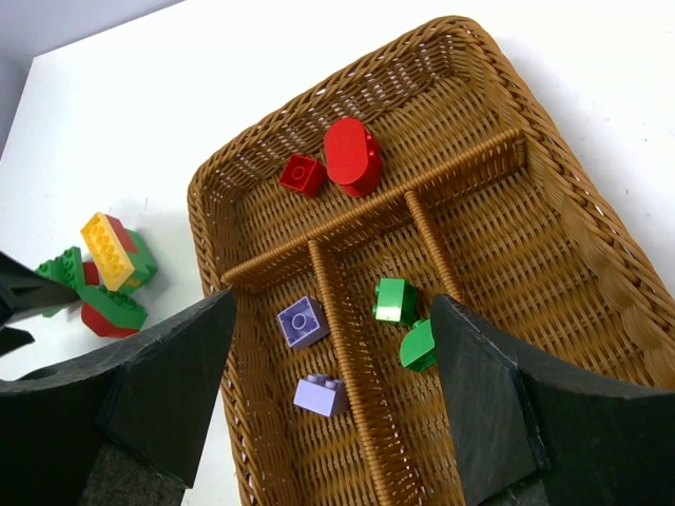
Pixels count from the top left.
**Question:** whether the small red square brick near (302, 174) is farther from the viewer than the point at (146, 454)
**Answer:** Yes

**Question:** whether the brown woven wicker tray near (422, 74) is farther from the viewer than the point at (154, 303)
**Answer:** No

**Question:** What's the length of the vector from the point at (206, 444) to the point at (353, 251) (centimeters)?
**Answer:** Roughly 22.5 centimeters

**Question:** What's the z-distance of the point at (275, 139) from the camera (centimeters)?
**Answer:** Roughly 38.4 centimeters

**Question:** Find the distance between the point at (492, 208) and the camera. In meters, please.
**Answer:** Roughly 0.326 meters

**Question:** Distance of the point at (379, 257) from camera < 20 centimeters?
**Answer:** No

